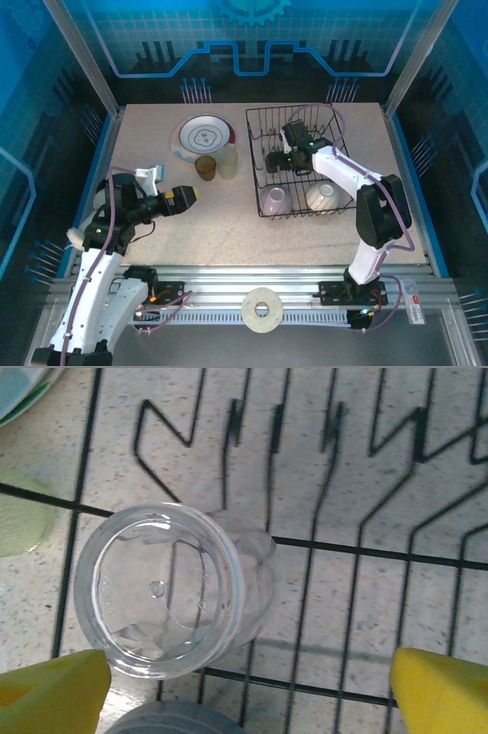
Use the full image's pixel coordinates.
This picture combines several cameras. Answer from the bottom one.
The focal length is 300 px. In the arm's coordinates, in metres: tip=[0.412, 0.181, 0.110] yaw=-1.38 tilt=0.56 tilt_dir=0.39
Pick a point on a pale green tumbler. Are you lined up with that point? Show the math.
Pale green tumbler: pixel (19, 516)
Where the gripper would land: (267, 622)
Offset right in the picture ≈ -0.150 m
Offset up in the picture ≈ 0.066 m
Picture right, in the arm's axes = (cos(yaw), sin(yaw)) = (cos(-1.38), sin(-1.38)) = (0.190, -0.982)
Picture up, in the arm's axes = (-sin(yaw), cos(yaw)) = (0.982, 0.190)
Move = offset right × picture right + offset up × picture up = -0.150 × (0.190, -0.982) + 0.066 × (0.982, 0.190) = (0.036, 0.160) m
New position = tip + move = (0.412, 0.181) + (0.036, 0.160) = (0.448, 0.341) m
Length of the move = √(0.036² + 0.160²) = 0.164 m
Lined up (within 0.02 m)? 0.164 ≥ 0.02, so no
